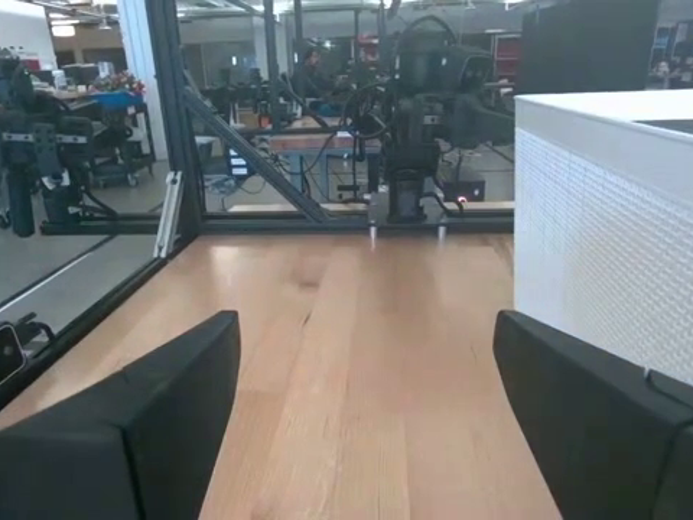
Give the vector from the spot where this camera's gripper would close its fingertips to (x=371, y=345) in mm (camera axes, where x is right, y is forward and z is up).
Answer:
(17, 342, -64)

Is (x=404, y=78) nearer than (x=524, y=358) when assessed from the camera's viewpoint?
No

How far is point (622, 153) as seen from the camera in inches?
9.10

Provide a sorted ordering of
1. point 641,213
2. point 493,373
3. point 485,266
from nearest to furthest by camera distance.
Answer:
point 641,213 < point 493,373 < point 485,266

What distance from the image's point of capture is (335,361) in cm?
42.9

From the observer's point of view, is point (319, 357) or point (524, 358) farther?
point (319, 357)

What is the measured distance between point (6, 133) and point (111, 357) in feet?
1.601

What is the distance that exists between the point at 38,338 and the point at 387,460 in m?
0.359

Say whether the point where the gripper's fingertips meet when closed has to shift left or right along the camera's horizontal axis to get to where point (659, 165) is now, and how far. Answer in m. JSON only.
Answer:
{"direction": "right", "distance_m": 0.126}

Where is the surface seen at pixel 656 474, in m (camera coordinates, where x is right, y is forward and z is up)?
(0.043, 0.067, -0.030)

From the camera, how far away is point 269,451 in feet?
1.072

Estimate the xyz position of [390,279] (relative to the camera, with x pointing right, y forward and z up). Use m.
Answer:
(0.054, 0.590, -0.024)

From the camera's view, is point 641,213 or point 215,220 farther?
point 215,220

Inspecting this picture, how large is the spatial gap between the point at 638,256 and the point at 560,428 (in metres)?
0.178

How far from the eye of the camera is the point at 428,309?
516 mm

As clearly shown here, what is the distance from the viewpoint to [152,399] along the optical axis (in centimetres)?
6.2

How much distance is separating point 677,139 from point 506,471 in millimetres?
223

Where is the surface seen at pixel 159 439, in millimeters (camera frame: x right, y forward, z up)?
(-25, 61, -24)

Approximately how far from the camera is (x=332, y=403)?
1.231 feet

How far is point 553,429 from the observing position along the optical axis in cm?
8.9

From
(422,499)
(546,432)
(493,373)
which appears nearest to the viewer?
(546,432)

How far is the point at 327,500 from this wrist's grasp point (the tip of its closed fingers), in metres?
0.222

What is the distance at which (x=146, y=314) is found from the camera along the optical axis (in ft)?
1.718

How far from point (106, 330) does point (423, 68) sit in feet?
1.632

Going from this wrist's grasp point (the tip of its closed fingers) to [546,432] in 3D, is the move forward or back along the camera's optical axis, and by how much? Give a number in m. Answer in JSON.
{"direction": "back", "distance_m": 0.018}

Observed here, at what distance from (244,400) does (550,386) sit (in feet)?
1.067

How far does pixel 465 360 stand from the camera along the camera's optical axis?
16.77 inches
